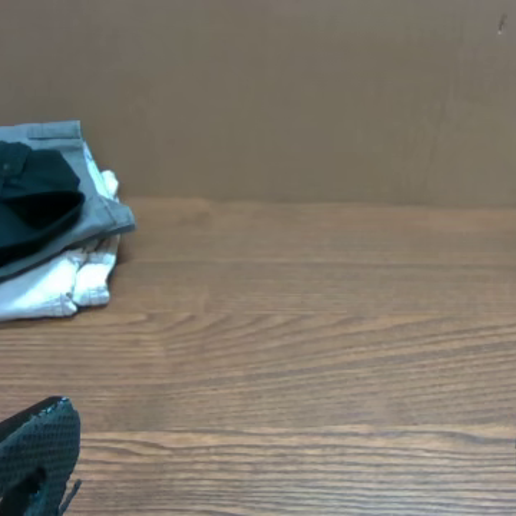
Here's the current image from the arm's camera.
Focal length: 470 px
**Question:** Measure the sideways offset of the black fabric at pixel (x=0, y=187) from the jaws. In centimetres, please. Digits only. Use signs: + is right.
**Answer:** -25.3

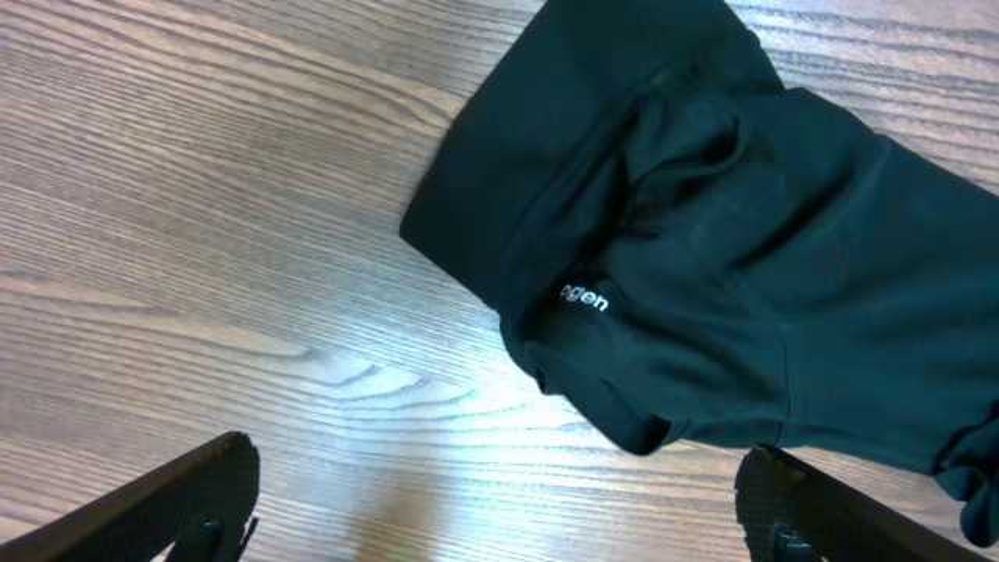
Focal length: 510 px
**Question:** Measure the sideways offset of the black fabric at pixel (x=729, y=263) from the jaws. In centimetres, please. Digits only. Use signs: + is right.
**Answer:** 12.0

